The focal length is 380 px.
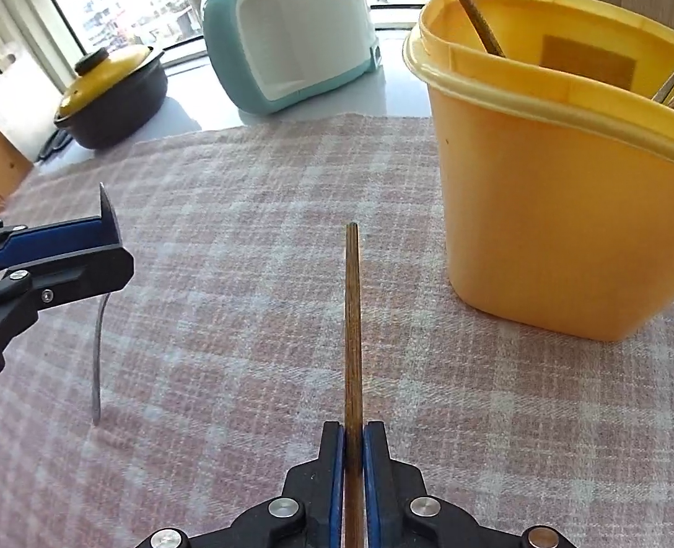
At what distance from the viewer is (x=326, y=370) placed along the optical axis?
19.2cm

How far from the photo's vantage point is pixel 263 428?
0.18 meters

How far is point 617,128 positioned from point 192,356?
0.747 feet

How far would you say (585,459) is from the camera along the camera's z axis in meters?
0.14

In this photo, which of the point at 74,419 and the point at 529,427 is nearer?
the point at 529,427

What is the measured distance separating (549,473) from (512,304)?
84 mm

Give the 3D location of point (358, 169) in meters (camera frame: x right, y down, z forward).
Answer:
(0.015, -0.076, 0.271)

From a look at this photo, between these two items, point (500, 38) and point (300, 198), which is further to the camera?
point (300, 198)

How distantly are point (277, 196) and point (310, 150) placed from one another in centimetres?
5.3

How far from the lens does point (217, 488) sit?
0.17m

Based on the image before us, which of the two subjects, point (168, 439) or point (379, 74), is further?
point (379, 74)

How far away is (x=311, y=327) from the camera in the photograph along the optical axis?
0.21m

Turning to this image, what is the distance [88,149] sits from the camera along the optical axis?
44.4cm

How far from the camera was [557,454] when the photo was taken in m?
0.14

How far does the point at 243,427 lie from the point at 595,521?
0.19 meters

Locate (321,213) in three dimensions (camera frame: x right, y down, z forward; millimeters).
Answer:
(-11, -41, 254)

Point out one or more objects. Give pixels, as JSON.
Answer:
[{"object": "brown chopstick", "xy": [352, 318]}]

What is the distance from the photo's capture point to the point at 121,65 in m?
0.36
